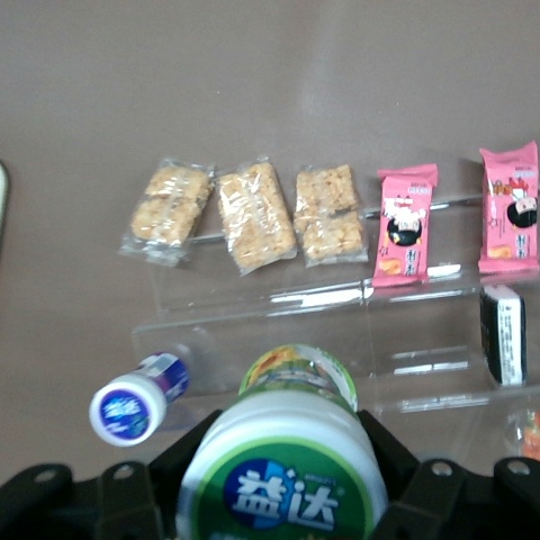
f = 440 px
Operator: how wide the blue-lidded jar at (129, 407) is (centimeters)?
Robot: approx. 5.1 centimetres
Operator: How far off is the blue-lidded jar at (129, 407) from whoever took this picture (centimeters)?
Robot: approx. 34.9 centimetres
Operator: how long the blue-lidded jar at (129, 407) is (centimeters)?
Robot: approx. 9.5 centimetres
